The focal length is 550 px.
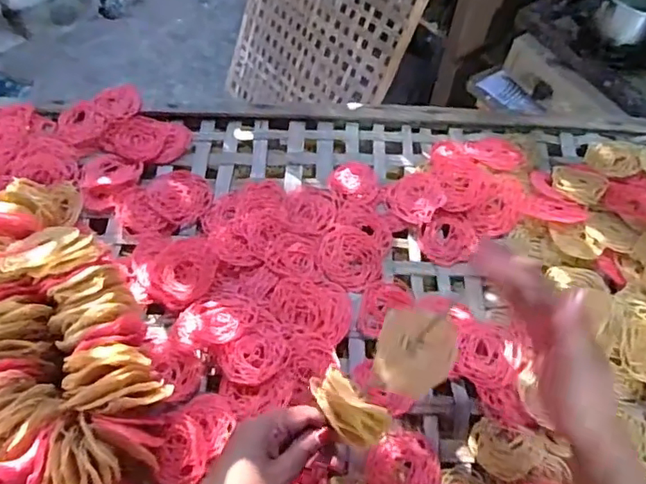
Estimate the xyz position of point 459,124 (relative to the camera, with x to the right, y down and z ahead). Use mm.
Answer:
(170, -145, 707)

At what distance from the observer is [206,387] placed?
53.0 centimetres

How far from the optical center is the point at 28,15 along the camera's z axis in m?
2.116

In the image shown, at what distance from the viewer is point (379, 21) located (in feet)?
4.814

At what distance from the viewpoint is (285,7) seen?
165.6 centimetres

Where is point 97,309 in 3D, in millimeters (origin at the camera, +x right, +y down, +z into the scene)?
(-198, 60, 476)

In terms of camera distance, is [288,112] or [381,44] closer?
[288,112]

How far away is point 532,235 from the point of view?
2.065ft

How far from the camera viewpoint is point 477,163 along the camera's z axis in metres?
0.661

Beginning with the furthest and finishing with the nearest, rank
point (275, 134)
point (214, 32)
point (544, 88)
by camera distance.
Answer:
point (214, 32)
point (544, 88)
point (275, 134)

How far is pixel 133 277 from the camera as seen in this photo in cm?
56.1

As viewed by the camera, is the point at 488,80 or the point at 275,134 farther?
the point at 488,80

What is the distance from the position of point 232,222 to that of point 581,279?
374 millimetres

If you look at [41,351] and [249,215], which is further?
[249,215]

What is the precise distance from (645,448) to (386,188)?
1.200ft

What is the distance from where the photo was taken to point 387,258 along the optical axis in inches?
23.95

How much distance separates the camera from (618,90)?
4.099ft

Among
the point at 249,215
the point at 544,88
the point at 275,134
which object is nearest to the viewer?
the point at 249,215

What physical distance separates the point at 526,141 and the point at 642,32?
0.790 m

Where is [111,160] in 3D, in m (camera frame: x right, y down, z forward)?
(-0.256, -0.097, 0.663)

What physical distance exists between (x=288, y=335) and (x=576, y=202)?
0.358 m

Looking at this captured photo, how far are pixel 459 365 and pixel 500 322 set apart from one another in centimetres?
6.7

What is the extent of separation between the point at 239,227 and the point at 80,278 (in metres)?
0.170
